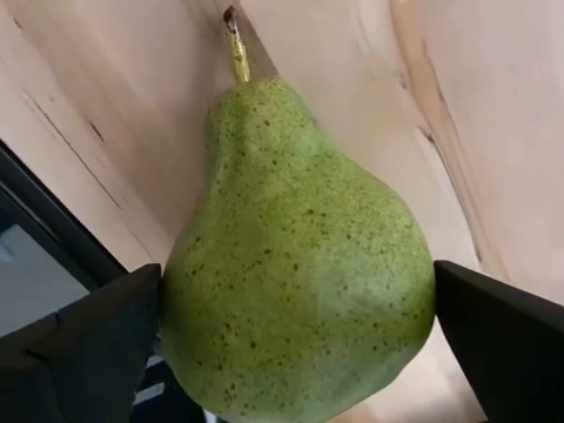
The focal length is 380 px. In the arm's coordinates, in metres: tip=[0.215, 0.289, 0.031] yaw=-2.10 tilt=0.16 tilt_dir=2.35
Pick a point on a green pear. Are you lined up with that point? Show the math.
Green pear: pixel (293, 259)
Spot straight below the gripper: (303, 276)
Error right in the image ≈ -0.004 m
Error up in the image ≈ 0.020 m
Image right, in the arm's axes = (cos(yaw), sin(yaw)) = (cos(-2.10), sin(-2.10)) = (-0.505, -0.863)
Image up, in the arm's axes = (-sin(yaw), cos(yaw)) = (0.863, -0.505)
Move = error right × image right + error up × image up = -0.004 × (-0.505, -0.863) + 0.020 × (0.863, -0.505) = (0.019, -0.007) m
New position = tip + move = (0.215, 0.289) + (0.019, -0.007) = (0.234, 0.282) m
Distance to move = √(0.019² + (-0.007)²) = 0.02025 m
Lined up (within 0.02 m)? 0.02025 ≥ 0.02, so no
